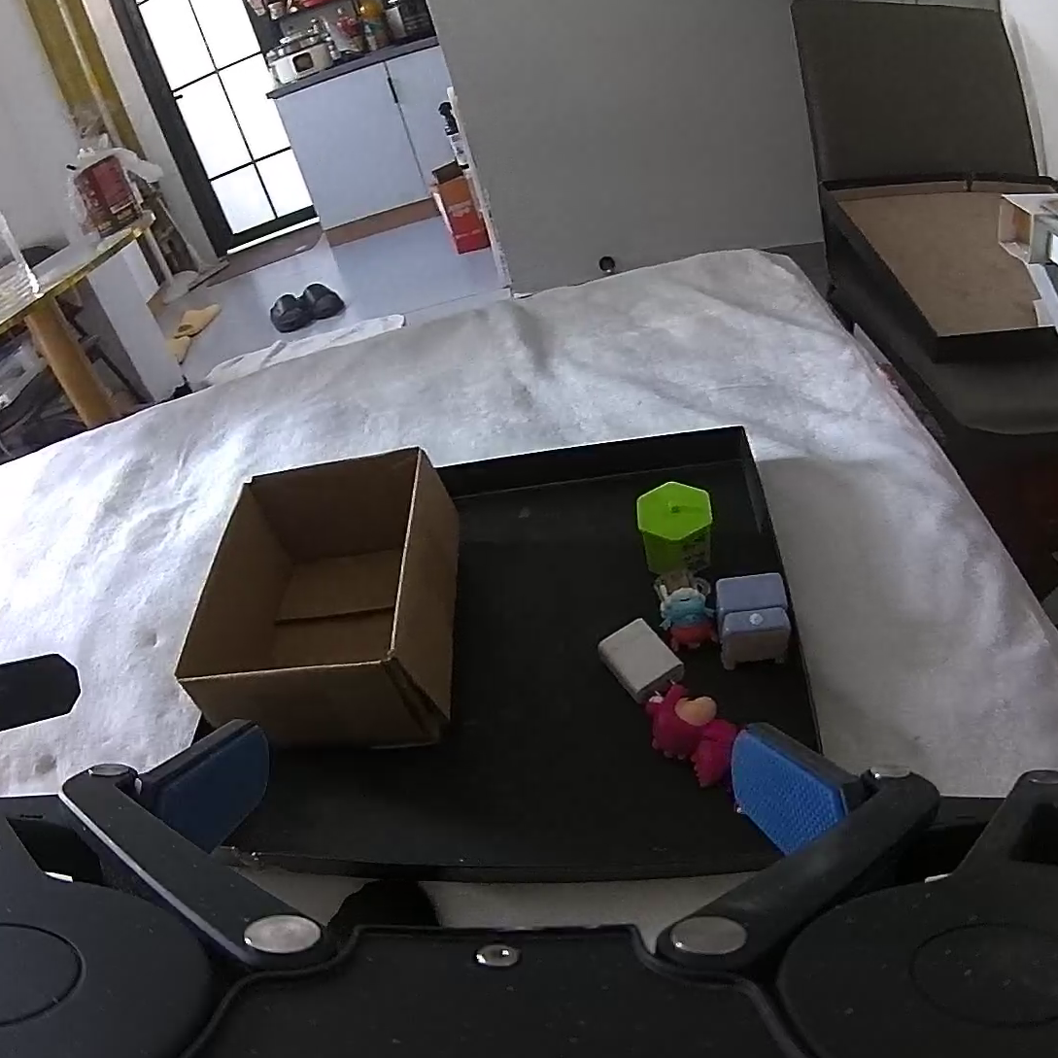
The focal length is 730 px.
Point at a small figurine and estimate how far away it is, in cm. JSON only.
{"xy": [685, 729], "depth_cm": 37.1}
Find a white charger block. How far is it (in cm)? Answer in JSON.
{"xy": [636, 655], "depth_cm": 42.2}
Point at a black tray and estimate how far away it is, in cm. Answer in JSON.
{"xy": [545, 782], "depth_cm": 39.4}
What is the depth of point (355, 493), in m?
0.515
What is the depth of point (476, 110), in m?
1.401
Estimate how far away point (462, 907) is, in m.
0.350
